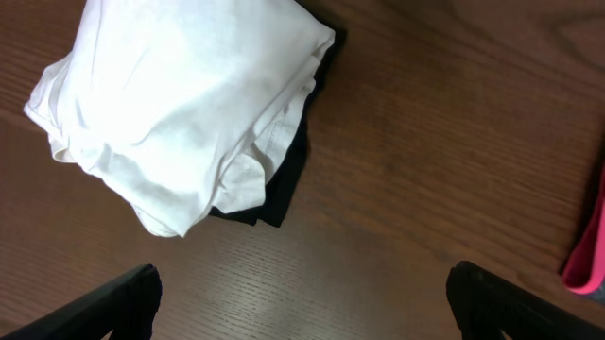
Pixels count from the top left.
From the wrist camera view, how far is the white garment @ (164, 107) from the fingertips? roughly 0.178 meters
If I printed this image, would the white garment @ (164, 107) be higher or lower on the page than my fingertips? higher
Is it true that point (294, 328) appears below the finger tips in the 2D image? yes
